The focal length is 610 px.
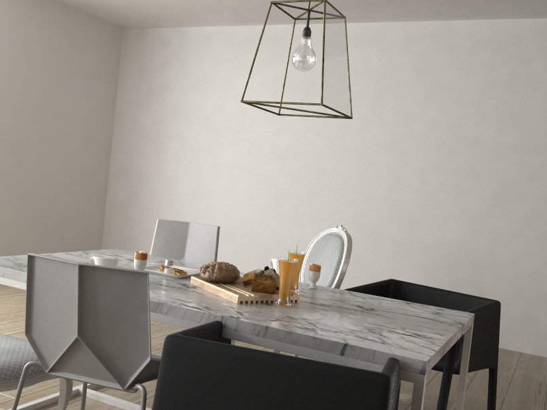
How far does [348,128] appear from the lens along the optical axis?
16.1 ft

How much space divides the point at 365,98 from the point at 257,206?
1.30 meters

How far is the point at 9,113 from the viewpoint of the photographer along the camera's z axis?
4.90 m

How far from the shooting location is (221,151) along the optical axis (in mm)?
5447

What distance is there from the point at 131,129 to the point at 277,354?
479 centimetres

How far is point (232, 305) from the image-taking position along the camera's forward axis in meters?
2.00

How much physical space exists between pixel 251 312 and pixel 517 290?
3032 millimetres

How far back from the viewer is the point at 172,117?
569 cm

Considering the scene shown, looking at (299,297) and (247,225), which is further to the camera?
(247,225)

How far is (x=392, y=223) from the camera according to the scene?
4.75 meters

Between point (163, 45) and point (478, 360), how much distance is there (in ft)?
14.1

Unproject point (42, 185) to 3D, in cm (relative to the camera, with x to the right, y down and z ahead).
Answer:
(-201, -17, 528)

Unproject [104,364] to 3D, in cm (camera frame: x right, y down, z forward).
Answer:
(-44, 42, 160)

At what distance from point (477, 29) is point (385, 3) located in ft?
2.43

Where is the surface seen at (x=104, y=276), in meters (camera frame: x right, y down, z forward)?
(-0.43, 0.18, 1.56)

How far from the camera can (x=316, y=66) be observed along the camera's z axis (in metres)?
5.06

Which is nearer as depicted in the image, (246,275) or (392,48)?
(246,275)

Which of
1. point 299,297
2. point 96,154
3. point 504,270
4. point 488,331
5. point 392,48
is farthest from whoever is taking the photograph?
point 96,154

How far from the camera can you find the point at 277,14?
4892 millimetres

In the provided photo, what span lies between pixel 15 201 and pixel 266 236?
83.3 inches

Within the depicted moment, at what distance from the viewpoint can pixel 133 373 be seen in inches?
63.0

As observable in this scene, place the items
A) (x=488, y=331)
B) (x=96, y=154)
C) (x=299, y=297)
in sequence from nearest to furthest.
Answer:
(x=299, y=297), (x=488, y=331), (x=96, y=154)
